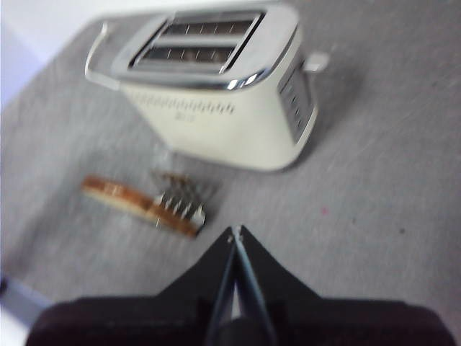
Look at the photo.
Viewed through the wrist-mounted camera, the toaster @ (218, 78) is displaced vertically from the gripper's boresight by 1.5 inches up.
Relative to my fingers, the toaster @ (218, 78) is on my left.
The forward offset of the toaster @ (218, 78) from the gripper's fingertips along the gripper's pointing direction is 10.3 inches.
